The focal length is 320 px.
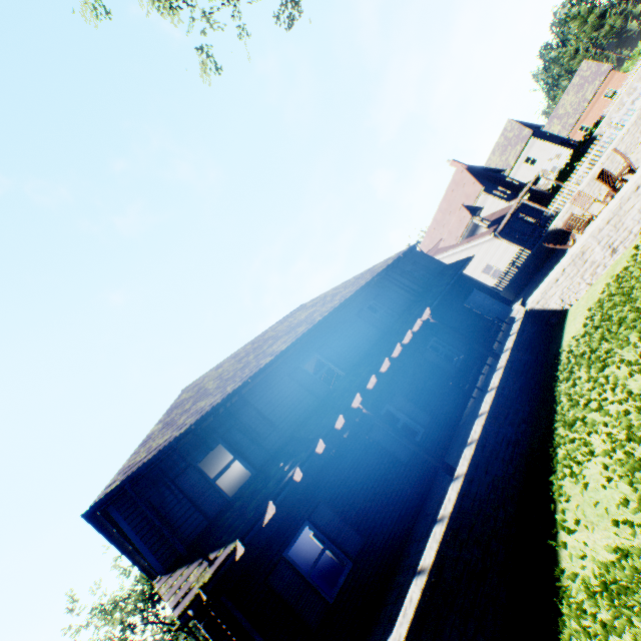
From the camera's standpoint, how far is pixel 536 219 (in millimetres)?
30047

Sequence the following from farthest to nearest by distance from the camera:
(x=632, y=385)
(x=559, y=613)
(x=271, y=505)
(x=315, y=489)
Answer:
(x=315, y=489) > (x=271, y=505) > (x=632, y=385) > (x=559, y=613)

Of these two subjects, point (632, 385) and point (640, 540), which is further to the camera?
point (632, 385)

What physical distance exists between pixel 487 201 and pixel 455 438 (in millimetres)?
30248

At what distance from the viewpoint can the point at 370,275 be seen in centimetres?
1864

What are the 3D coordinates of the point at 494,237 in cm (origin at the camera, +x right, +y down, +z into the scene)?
(1381, -657, 2547)

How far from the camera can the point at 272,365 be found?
12.2 meters

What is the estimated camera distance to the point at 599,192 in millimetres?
14656

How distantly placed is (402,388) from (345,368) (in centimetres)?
243

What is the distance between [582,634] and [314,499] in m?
7.04

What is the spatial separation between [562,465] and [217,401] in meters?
9.33

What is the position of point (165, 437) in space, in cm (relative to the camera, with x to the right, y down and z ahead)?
(-490, 370, 1016)

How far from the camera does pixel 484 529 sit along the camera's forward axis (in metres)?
4.83

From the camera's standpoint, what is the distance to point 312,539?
13.8 meters

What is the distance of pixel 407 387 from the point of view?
42.7 feet

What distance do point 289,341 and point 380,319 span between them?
4708 mm

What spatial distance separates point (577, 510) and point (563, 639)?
144cm

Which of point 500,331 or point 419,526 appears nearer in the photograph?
point 419,526

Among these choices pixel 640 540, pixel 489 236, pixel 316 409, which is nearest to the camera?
pixel 640 540

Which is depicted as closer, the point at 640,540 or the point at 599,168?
the point at 640,540

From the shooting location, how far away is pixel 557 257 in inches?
571

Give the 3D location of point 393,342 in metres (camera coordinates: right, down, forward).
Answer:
(3.03, 0.90, 13.36)

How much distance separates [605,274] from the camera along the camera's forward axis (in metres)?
7.72
